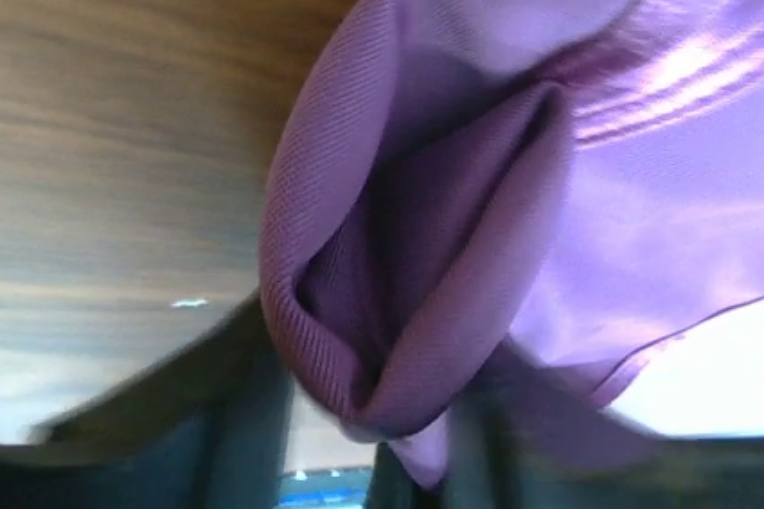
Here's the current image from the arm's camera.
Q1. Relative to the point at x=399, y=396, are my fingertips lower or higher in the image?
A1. The fingertips are higher in the image.

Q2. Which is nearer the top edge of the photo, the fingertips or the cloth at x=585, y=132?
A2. The cloth at x=585, y=132 is closer to the top edge than the fingertips.

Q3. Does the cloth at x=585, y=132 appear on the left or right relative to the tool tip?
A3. Hmm, right.

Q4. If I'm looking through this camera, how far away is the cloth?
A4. It's 12.0cm away.

